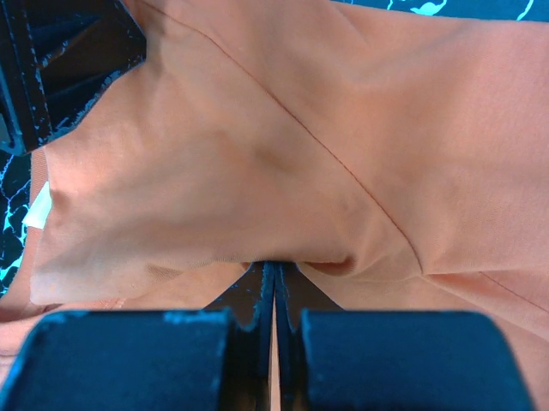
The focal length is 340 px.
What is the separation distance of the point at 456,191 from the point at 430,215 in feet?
0.044

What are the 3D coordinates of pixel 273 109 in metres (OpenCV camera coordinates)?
(-0.002, -0.043, 0.144)

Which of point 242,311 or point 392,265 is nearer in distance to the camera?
point 242,311

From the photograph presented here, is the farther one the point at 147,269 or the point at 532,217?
the point at 147,269

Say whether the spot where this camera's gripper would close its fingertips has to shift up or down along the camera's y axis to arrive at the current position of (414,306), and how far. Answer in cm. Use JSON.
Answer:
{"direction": "down", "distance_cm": 2.3}

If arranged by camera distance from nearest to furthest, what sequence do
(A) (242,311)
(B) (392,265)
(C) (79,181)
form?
(A) (242,311)
(B) (392,265)
(C) (79,181)

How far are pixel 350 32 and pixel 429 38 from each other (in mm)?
30

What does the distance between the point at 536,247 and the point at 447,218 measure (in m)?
0.032

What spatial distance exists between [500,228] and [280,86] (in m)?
0.104

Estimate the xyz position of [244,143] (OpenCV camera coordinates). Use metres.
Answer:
(-0.015, -0.029, 0.149)

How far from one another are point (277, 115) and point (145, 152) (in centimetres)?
6.5

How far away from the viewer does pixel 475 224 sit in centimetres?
12.9

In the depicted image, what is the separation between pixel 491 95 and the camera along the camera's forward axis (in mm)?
121

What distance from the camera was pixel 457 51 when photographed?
0.396ft

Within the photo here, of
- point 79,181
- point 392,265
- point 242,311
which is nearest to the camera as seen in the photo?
point 242,311

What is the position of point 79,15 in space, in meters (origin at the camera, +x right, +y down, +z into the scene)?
(-0.065, -0.063, 0.108)

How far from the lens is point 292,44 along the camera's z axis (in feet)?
0.454

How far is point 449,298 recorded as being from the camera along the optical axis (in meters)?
0.140

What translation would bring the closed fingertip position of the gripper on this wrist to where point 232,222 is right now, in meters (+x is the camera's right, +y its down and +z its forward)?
(-0.019, -0.014, 0.001)

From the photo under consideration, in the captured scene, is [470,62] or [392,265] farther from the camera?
[392,265]

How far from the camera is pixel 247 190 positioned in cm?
15.0

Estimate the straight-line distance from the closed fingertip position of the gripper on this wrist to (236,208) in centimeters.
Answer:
2.6

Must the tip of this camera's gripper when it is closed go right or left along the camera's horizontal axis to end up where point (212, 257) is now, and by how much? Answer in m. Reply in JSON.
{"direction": "left", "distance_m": 0.027}

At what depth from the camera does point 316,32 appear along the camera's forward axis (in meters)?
0.135

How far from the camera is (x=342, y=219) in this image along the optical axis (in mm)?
143

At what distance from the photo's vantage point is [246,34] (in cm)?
14.1
